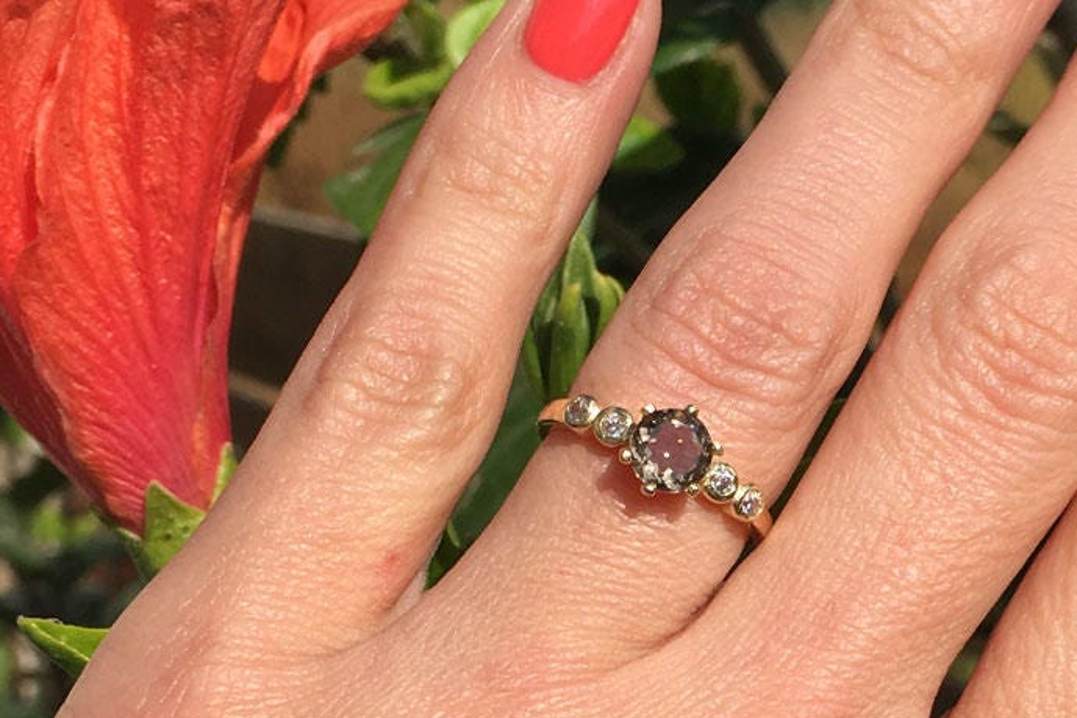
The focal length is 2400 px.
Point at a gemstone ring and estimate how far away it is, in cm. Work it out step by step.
Location: (661, 452)
Endpoints: (549, 402), (768, 512)
Size in pixels = √((768 − 549)² + (512 − 402)²) = 245 px
Actual size ≈ 1.9 cm
Depth = focal length × actual size / size in pixels = 2400 × 1.9 / 245 = 18.6 cm
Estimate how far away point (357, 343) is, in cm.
18.8
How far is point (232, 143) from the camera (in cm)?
19.0
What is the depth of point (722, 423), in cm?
18.9
